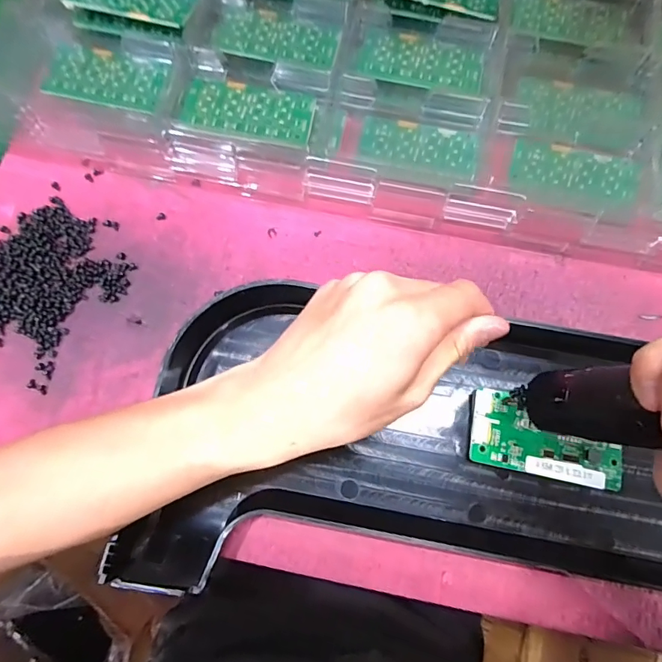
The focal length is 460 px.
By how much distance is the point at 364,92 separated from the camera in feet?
1.13

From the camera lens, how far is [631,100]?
0.36m

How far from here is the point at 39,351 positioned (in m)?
0.31

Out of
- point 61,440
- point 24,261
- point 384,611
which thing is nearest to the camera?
point 61,440

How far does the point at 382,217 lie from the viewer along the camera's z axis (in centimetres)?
34.3

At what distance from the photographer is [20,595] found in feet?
2.69

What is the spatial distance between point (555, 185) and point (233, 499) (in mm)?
322

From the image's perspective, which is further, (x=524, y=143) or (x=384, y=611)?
(x=384, y=611)

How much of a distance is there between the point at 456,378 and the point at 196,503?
18.7cm

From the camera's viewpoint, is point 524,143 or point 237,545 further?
point 524,143

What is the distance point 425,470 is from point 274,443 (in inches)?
5.02

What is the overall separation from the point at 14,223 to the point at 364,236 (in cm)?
25.7

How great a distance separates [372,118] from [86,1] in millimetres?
233

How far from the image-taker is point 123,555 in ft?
0.86

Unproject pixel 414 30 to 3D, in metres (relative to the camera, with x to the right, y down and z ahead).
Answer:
(0.066, -0.239, 0.363)

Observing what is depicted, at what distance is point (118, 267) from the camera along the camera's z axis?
329 millimetres

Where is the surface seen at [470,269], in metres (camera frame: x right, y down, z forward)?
(0.102, -0.045, 0.333)

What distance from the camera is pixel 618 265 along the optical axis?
0.34 meters

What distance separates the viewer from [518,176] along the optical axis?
34.9cm

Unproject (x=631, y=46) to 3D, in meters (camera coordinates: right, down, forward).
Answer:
(0.239, -0.226, 0.361)

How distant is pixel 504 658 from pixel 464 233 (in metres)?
0.77

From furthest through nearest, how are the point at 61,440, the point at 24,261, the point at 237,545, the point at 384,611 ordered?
the point at 384,611, the point at 24,261, the point at 237,545, the point at 61,440

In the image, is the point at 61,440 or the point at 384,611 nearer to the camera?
the point at 61,440
